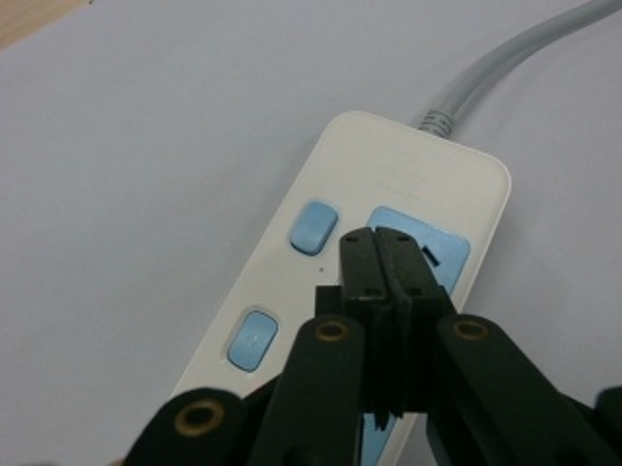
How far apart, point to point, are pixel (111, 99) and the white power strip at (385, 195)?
approx 16.5 centimetres

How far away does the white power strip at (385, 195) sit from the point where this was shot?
It's roughly 14.5 centimetres from the lens.

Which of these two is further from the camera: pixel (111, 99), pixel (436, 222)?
My answer is pixel (111, 99).

